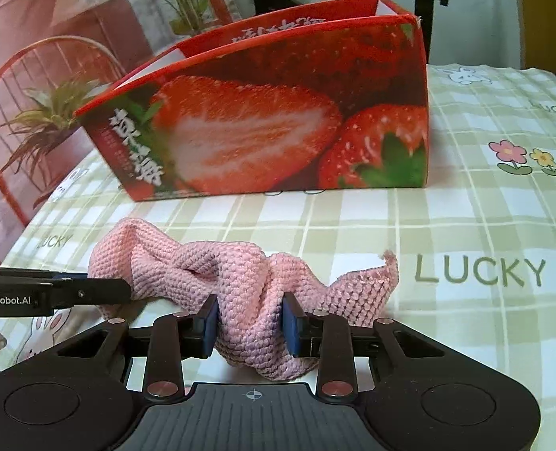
For this image, is the camera closer to the box at (264, 133) or not, when compared with the point at (69, 71)? Reply YES or NO.
Answer: YES.
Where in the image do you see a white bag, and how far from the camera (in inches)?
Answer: I'd need a view that shows the white bag, and this one doesn't.
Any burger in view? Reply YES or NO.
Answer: NO.
What depth does the camera see the point at (4, 224) at?
Answer: The distance from the camera to the point at (4, 224) is 17.3 inches.
How far apart, point to point, are the point at (377, 44) and the tablecloth at (463, 233)?
Answer: Measured point to point, the point at (377, 44) and the tablecloth at (463, 233) are 5.1 inches apart.
